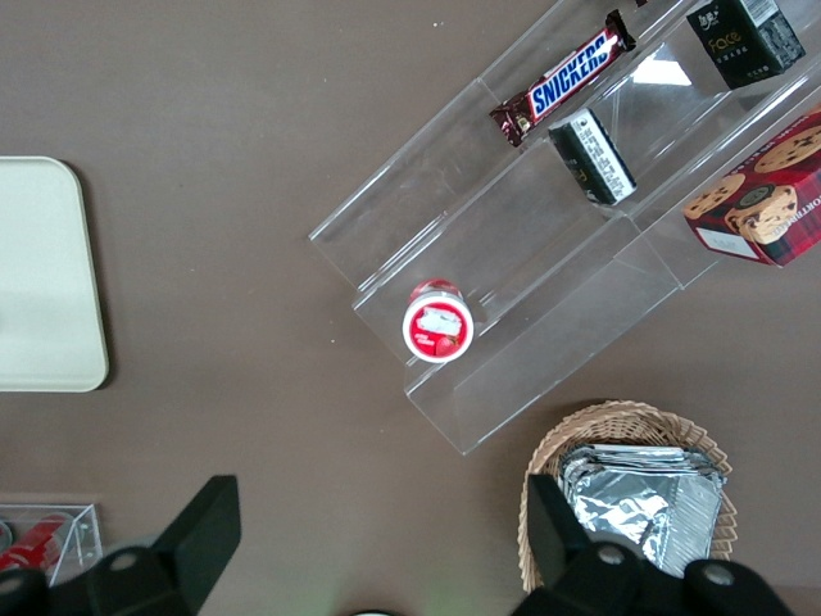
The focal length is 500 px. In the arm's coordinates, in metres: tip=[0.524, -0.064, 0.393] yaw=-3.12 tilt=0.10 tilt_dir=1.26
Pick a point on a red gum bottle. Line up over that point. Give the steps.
Red gum bottle: pixel (439, 322)
Spot straight below the gripper: (414, 312)
Offset right in the image ≈ 0.019 m
Offset up in the image ≈ -0.008 m
Image right, in the arm's axes = (cos(yaw), sin(yaw)) = (cos(-3.12), sin(-3.12)) = (-1.000, -0.022)
Image up, in the arm's axes = (-sin(yaw), cos(yaw)) = (0.022, -1.000)
Move = offset right × image right + offset up × image up = 0.019 × (-1.000, -0.022) + (-0.008) × (0.022, -1.000) = (-0.019, 0.008) m
Target = tip + move = (0.524, -0.064) + (-0.019, 0.008) = (0.505, -0.056) m
Distance to move = √((-0.019)² + 0.008²) = 0.021 m
Already lined up (within 0.02 m)? 0.021 ≥ 0.02, so no
